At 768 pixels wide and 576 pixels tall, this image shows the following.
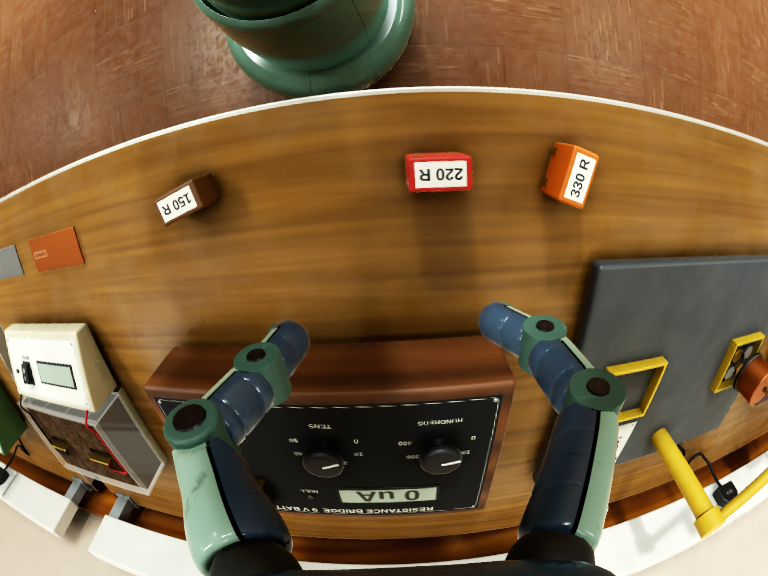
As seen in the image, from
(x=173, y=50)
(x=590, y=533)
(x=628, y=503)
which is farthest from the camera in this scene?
(x=173, y=50)

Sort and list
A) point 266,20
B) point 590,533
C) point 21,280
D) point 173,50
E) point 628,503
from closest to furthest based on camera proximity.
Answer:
point 590,533, point 21,280, point 266,20, point 628,503, point 173,50

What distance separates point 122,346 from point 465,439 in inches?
14.17

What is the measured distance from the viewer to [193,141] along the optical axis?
222 mm

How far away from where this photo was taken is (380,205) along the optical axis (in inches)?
9.68

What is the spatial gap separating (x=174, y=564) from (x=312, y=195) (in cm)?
61.1

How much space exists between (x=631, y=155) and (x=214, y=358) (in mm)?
388

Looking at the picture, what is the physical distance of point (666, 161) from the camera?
21.9 cm

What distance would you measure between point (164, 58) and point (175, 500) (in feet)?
3.85

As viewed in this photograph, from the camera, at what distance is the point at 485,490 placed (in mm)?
292

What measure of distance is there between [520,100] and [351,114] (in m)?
0.12

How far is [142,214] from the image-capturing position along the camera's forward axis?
246 mm

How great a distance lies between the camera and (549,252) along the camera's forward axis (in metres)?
0.26

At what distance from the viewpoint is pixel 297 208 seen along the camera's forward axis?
247mm

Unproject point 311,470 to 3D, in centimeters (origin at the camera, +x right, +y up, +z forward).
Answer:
(-5.6, -14.1, 24.3)

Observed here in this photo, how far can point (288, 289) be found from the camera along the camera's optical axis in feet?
0.91

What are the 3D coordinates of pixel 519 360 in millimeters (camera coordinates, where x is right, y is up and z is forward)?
(33, -17, 79)

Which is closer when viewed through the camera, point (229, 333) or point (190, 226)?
point (190, 226)

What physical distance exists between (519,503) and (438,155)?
49.1cm

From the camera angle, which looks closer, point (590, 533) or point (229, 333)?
point (590, 533)

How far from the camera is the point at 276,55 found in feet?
1.73

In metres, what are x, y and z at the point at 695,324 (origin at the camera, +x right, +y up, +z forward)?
(0.326, -0.038, 0.265)

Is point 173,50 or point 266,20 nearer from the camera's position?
point 266,20
